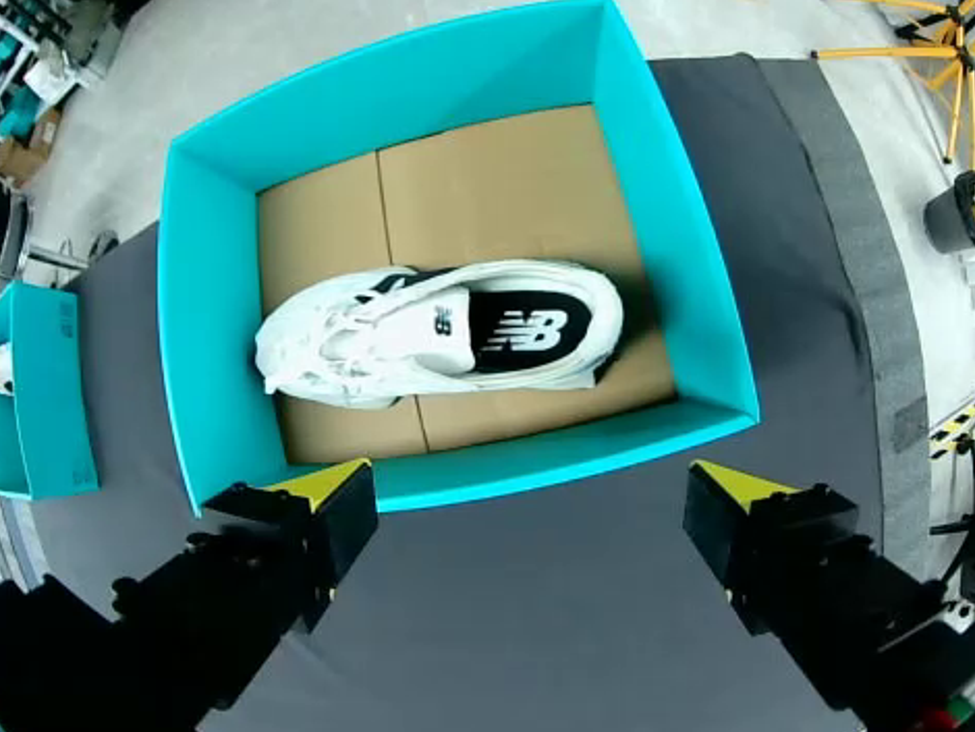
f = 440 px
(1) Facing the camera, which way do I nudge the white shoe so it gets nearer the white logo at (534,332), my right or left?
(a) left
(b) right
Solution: (a)
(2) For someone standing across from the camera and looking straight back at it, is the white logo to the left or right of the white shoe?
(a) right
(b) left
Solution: (b)
